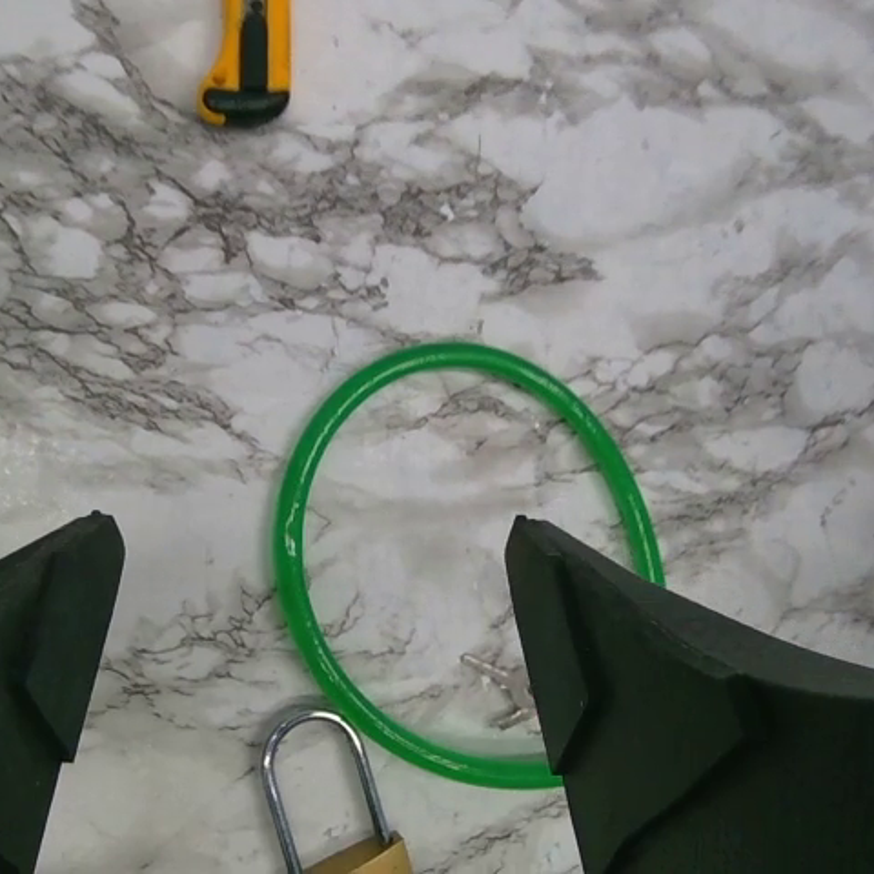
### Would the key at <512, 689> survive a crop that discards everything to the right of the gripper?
No

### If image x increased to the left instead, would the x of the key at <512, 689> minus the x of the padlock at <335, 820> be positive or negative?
Negative

